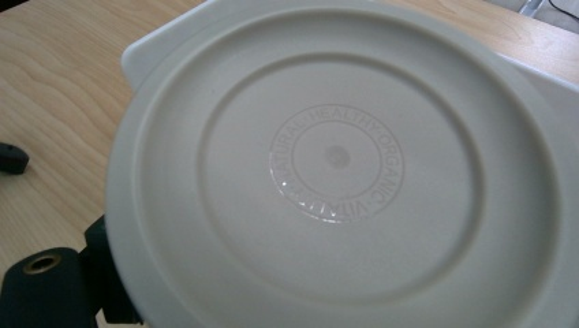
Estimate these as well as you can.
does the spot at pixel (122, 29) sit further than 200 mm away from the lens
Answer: Yes
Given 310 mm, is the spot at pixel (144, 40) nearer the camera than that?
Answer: Yes
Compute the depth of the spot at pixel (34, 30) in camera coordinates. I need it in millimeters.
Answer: 297 mm
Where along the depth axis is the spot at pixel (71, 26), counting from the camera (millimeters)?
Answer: 302 mm
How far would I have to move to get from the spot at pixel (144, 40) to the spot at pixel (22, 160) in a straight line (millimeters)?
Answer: 136 mm
